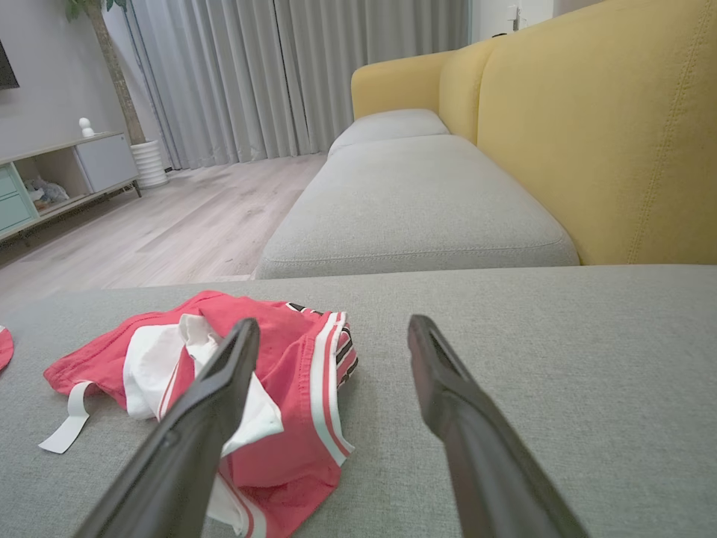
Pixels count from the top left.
Can you see the yellow backrest?
Yes.

For this image, determine the depth of point (219, 433). Roughly is fine. Use a full sentence.
Looking through the camera, point (219, 433) is about 74 millimetres away.

distance camera point (215, 42)
Roughly is fine. Use a full sentence.
From the viewpoint of this photo, point (215, 42) is 3390 millimetres away.

